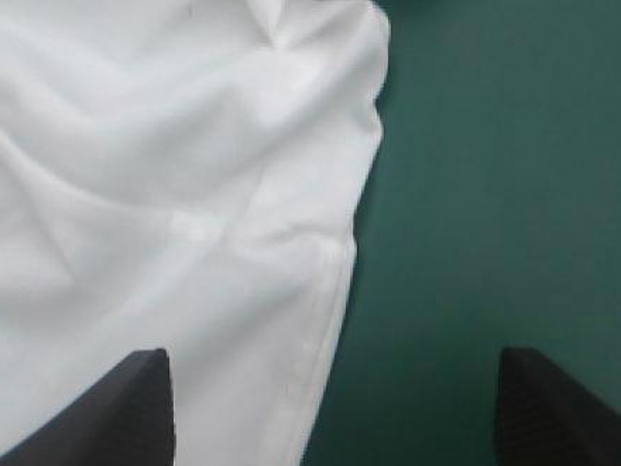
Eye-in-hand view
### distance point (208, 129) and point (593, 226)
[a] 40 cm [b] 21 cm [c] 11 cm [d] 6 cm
c

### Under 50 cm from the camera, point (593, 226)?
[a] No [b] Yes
b

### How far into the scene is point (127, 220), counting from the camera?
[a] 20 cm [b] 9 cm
a

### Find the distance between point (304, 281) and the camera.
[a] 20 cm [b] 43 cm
a

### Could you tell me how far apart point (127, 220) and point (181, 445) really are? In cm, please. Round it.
6 cm

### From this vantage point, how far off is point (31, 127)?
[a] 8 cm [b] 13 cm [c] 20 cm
c

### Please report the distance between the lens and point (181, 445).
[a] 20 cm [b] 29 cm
a

